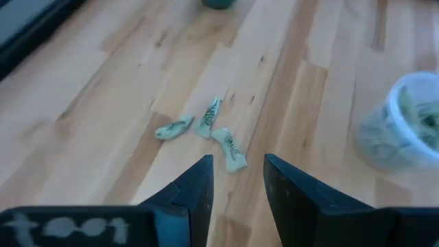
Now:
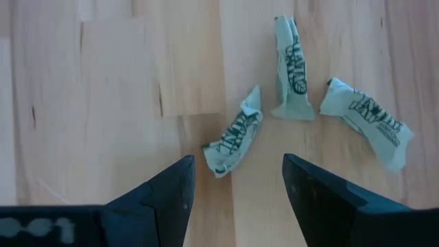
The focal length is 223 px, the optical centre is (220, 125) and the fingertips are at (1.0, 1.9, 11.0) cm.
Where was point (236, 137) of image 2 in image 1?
[172, 125]
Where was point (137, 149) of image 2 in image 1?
[130, 115]
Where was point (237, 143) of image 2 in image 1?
[171, 128]
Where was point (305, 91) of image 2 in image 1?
[209, 124]
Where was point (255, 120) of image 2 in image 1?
[184, 124]
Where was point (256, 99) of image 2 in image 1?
[189, 118]
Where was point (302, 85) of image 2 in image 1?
[209, 121]
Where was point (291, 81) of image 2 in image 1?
[206, 118]
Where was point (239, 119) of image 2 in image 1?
[178, 120]
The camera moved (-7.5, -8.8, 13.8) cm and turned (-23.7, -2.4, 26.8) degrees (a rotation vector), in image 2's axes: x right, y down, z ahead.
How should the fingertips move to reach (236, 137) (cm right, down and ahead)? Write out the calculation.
Match in image 1: (172, 125)
Lens distortion: small
Corrected for the turn = (172, 125) rotated by (23.7, 2.4, -26.8) degrees = (162, 53)
Disparity in y = 53 - 137 = -84 px
Pixels from centre = 53 - 125 = -72 px
Depth = (focal length * move down - pixels from centre * move ahead) / disparity = (223 * (-8.8) - (-72) * 13.8) / (-84) = (-1962.4 - (-993.6)) / (-84) = -968.8 / (-84) = 11.5 cm
Right of the camera = (x - centre x) * depth / focal length = (236 - 220) * 11.5 / 223 = 0.8 cm
Down from the camera = (y - centre y) * depth / focal length = (137 - 125) * 11.5 / 223 = 0.6 cm
Offset = (right, down, depth) - fingertips = (0.8, 0.6, 11.5) - (1.0, 1.9, 11.0) = (-0.2, -1.3, 0.5) cm
Is that point where the fingertips would close? maybe
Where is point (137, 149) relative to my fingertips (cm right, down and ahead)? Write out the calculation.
Match in image 1: (130, 115)
Lens distortion: small
Corrected for the turn = (130, 115) rotated by (23.7, 2.4, -26.8) degrees = (118, 64)
Disparity in y = 64 - 149 = -85 px
Pixels from centre = 64 - 125 = -61 px
Depth = (focal length * move down - pixels from centre * move ahead) / disparity = (223 * (-8.8) - (-61) * 13.8) / (-85) = (-1962.4 - (-841.8)) / (-85) = -1120.6 / (-85) = 13.2 cm
Right of the camera = (x - centre x) * depth / focal length = (137 - 220) * 13.2 / 223 = -4.9 cm
Down from the camera = (y - centre y) * depth / focal length = (149 - 125) * 13.2 / 223 = 1.4 cm
Offset = (right, down, depth) - fingertips = (-4.9, 1.4, 13.2) - (1.0, 1.9, 11.0) = (-5.9, -0.5, 2.2) cm
Is that point where the fingertips would close? no
